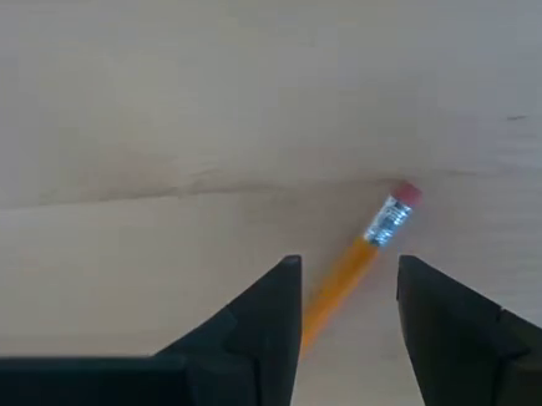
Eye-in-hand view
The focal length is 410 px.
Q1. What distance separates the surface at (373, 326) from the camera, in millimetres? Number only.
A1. 121

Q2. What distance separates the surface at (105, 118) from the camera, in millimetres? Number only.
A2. 134

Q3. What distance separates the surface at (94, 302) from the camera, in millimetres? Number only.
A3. 147

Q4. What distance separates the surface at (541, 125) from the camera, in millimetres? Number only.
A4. 100

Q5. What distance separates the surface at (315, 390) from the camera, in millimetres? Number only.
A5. 130

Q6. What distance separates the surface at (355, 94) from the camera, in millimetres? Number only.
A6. 112

